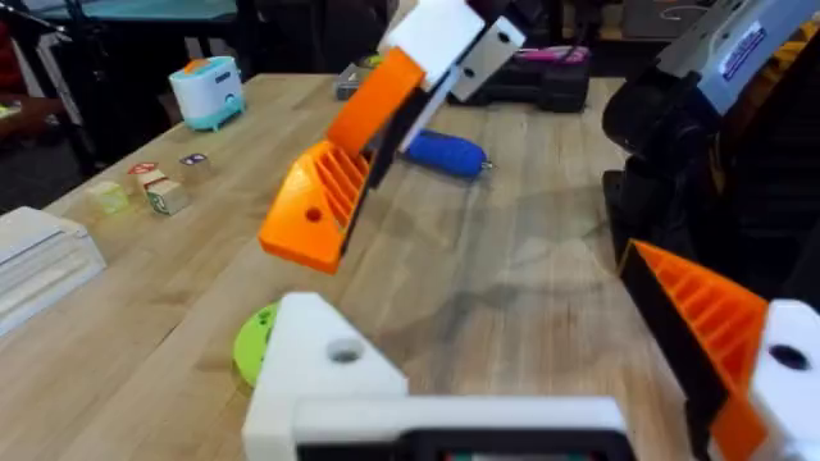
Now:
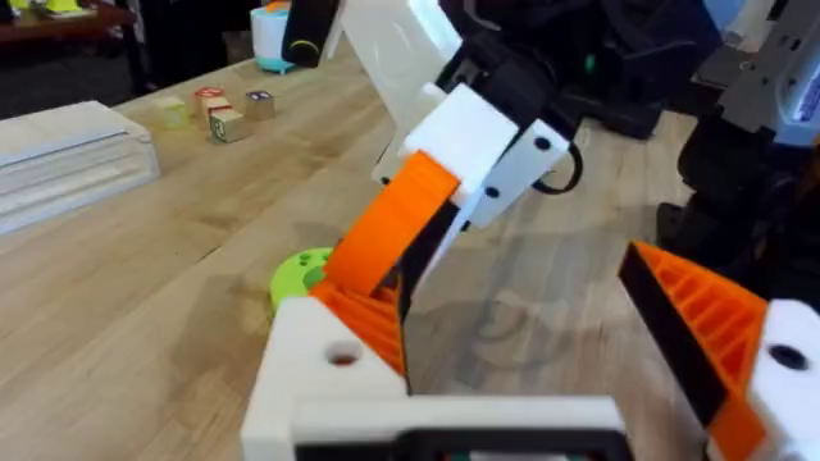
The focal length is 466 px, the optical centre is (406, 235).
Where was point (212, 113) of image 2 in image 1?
[148, 188]
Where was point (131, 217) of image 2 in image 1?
[83, 315]
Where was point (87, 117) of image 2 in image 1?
[20, 225]
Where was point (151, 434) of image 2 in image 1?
out of view
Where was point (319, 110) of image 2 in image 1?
[258, 159]
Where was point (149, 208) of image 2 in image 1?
[100, 301]
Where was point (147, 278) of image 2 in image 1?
[110, 376]
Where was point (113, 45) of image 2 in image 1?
[52, 133]
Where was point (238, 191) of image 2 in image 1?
[189, 261]
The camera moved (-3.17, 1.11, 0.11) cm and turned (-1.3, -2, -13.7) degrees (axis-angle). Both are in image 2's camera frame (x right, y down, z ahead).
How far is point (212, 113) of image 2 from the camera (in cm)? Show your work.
Match in image 1: (148, 188)
Lens distortion: small
Without the rotation = (148, 188) rotated by (1.3, 2, 13.7) degrees = (187, 121)
Shift in x = 187 − 212 = -25 px
Pixels from centre = 187 − 406 = -219 px
Depth = (focal length × move right − pixels from centre × move ahead) / shift = (466 × (-3.17) − (-219) × 0.11) / (-25) = (-1477.22 − (-24.09)) / (-25) = -1453.13 / (-25) = 58.1 cm
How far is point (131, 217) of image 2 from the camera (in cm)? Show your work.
Match in image 1: (83, 315)
Lens distortion: small
Without the rotation = (83, 315) rotated by (1.3, 2, 13.7) degrees = (99, 228)
Shift in x = 99 − 131 = -32 px
Pixels from centre = 99 − 406 = -307 px
Depth = (focal length × move right − pixels from centre × move ahead) / shift = (466 × (-3.17) − (-307) × 0.11) / (-32) = (-1477.22 − (-33.77)) / (-32) = -1443.45 / (-32) = 45.1 cm
